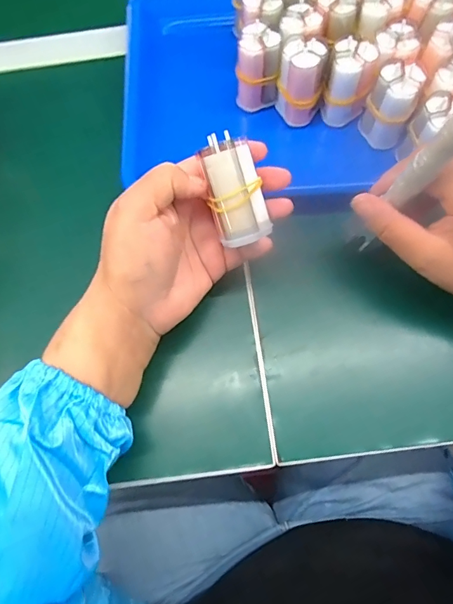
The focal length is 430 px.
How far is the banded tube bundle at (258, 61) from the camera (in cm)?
36.1
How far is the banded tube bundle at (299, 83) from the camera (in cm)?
35.7
